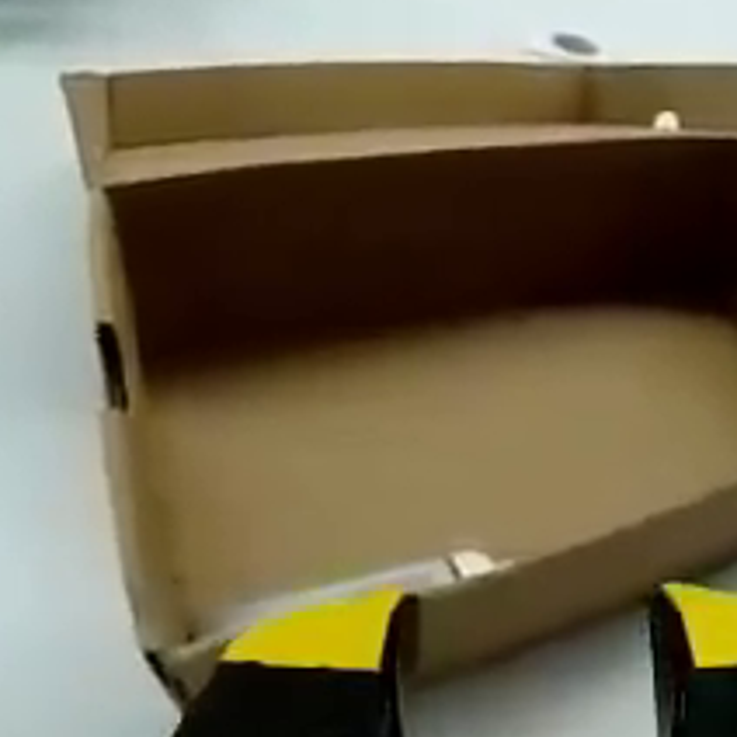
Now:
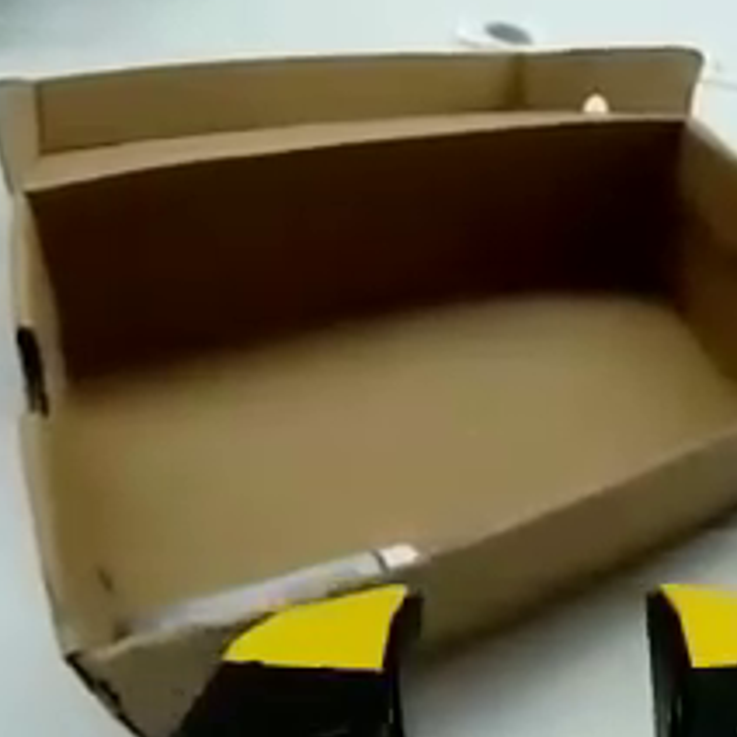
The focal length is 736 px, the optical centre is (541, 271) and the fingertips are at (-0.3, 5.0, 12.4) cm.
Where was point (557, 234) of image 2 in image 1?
[630, 248]
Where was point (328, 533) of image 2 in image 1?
[402, 539]
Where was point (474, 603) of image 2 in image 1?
[536, 611]
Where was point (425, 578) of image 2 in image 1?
[502, 587]
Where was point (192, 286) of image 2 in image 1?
[271, 288]
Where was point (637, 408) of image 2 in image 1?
[709, 424]
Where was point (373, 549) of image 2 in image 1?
[447, 556]
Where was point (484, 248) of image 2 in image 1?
[558, 259]
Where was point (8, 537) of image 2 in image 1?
[84, 531]
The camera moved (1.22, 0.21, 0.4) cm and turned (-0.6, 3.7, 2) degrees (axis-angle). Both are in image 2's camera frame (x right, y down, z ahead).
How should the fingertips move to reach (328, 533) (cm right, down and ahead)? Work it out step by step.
Same point in image 1: (402, 539)
Lens distortion: too large to triangulate
Depth by eye ≈ 23.1 cm
Right of the camera ≈ -7.2 cm
Down from the camera ≈ 8.9 cm
From the fingertips = (right, down, depth) - fingertips = (-7.2, 8.9, 23.1) - (-0.3, 5.0, 12.4) = (-6.9, 3.9, 10.7) cm
Would closing now pinch that exact spot? no
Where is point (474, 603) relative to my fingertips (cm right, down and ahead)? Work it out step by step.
Same point in image 1: (536, 611)
Lens distortion: too large to triangulate
Depth by eye ≈ 18.9 cm
Right of the camera ≈ -1.9 cm
Down from the camera ≈ 9.2 cm
From the fingertips = (right, down, depth) - fingertips = (-1.9, 9.2, 18.9) - (-0.3, 5.0, 12.4) = (-1.6, 4.2, 6.5) cm
Would closing now pinch that exact spot? no
